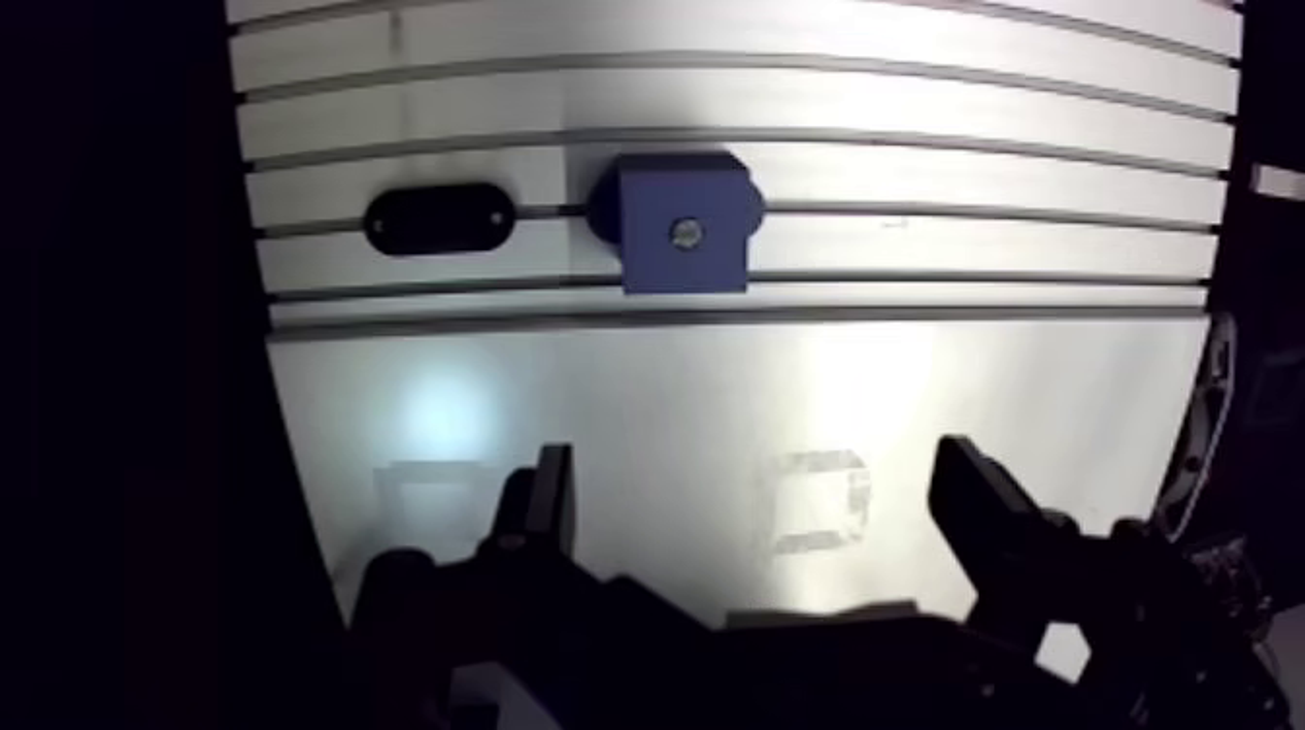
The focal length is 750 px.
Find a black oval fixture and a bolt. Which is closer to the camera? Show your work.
Black oval fixture: at (441, 218), depth ≈ 47.4 cm
Bolt: at (686, 230), depth ≈ 42.8 cm
Compare the depths: 42.8 < 47.4
Answer: bolt
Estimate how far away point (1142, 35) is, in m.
0.43
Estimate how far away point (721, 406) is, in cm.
54.5
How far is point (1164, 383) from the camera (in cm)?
54.5
